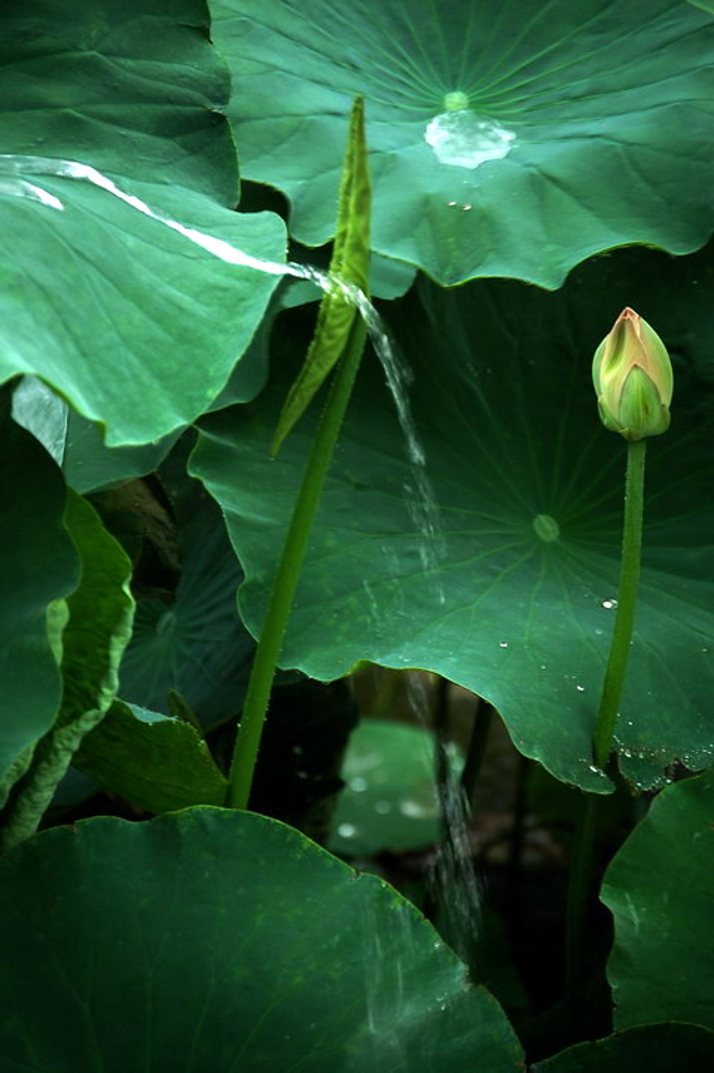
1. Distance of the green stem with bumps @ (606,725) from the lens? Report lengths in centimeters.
The range from the camera to the green stem with bumps @ (606,725) is 128.2 cm.
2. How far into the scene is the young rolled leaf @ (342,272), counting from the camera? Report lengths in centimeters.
The depth of the young rolled leaf @ (342,272) is 115.9 cm.
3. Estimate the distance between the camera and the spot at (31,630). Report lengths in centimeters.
The spot at (31,630) is at a depth of 114.0 cm.
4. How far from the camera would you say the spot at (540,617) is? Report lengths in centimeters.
The z-distance from the camera to the spot at (540,617) is 134.5 cm.
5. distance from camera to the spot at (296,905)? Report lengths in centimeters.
Looking through the camera, the spot at (296,905) is about 119.7 cm away.
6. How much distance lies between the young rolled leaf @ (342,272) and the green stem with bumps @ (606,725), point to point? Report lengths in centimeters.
A straight line from the young rolled leaf @ (342,272) to the green stem with bumps @ (606,725) would be 36.2 cm long.
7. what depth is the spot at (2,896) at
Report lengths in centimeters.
The depth at the spot at (2,896) is 118.8 cm.
